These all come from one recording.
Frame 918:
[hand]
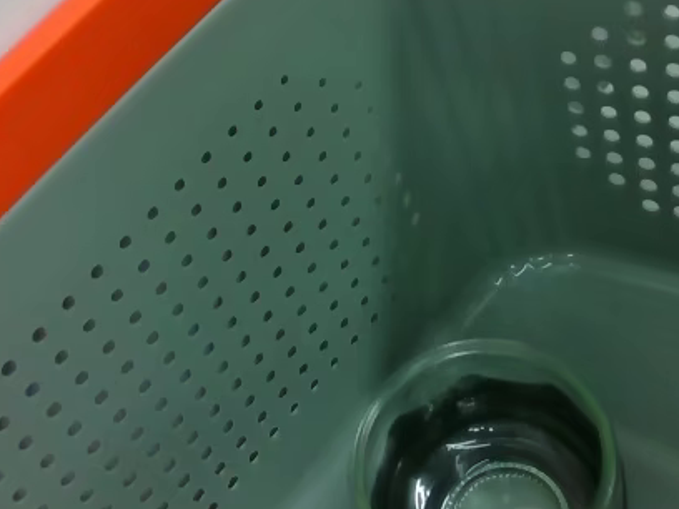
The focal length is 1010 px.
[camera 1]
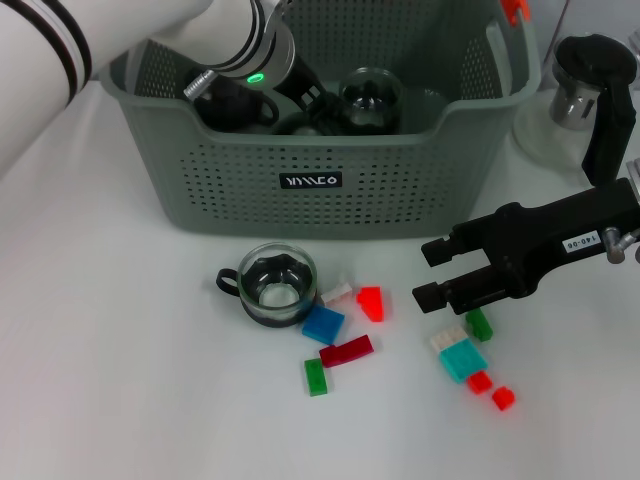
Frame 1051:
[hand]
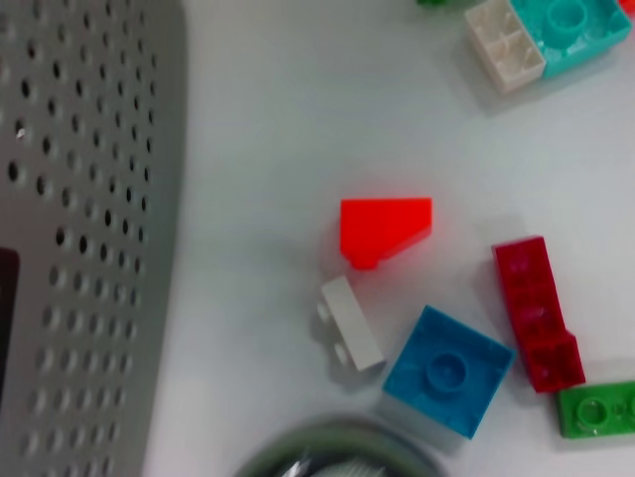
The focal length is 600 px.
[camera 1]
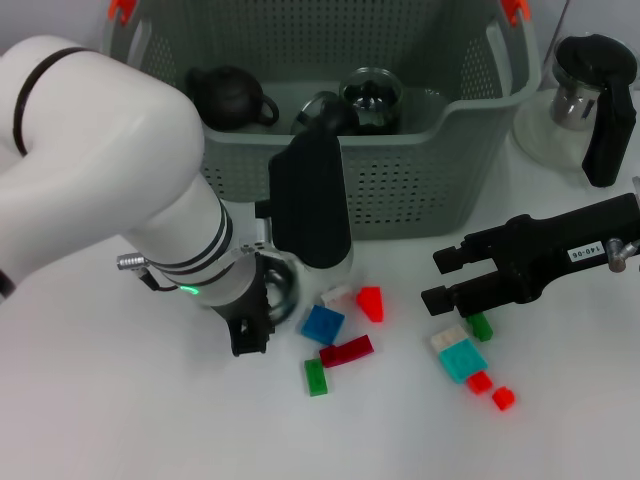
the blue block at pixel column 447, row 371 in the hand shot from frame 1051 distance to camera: 7.7 in
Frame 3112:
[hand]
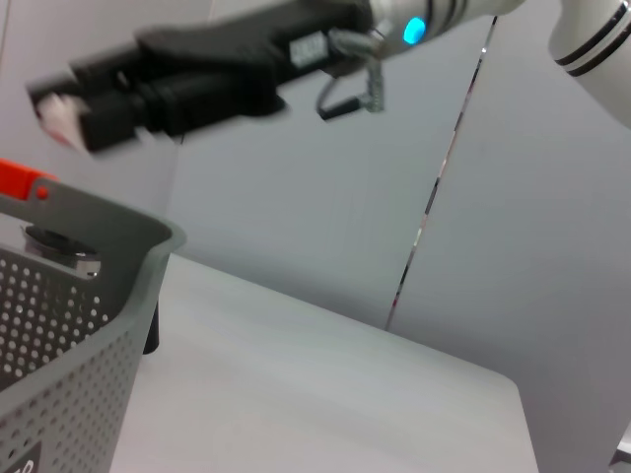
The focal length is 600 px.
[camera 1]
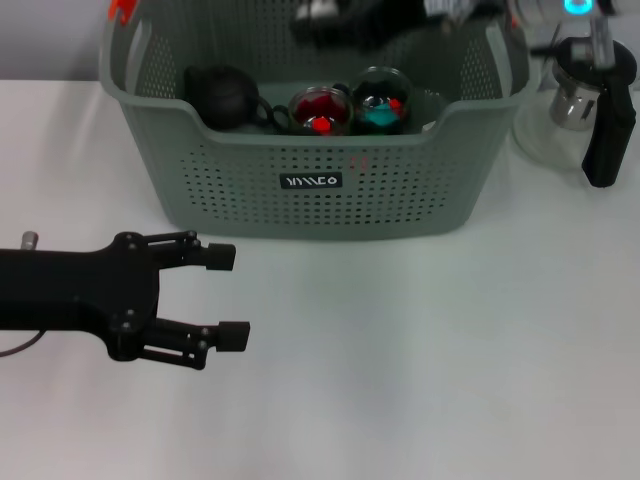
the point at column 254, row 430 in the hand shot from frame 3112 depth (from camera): 21.6 in
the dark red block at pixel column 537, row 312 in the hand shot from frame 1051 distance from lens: 7.6 in
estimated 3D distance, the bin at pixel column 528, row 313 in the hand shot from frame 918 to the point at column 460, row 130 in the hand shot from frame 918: 3.1 in
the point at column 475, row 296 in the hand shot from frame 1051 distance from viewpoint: 8.1 in
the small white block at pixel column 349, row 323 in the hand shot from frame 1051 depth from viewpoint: 7.8 in
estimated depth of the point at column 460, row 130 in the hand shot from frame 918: 12.7 in
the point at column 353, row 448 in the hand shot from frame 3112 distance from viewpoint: 22.4 in
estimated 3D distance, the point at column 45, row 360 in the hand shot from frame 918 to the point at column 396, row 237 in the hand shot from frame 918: 5.1 in
